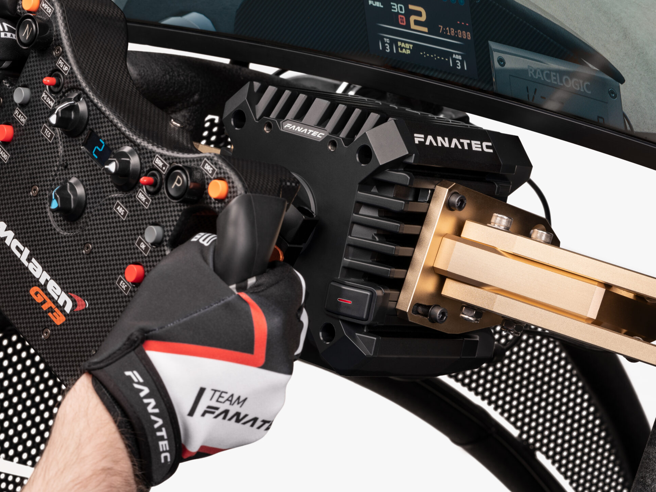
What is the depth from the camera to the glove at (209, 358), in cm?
106.6
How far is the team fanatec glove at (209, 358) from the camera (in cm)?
106.6
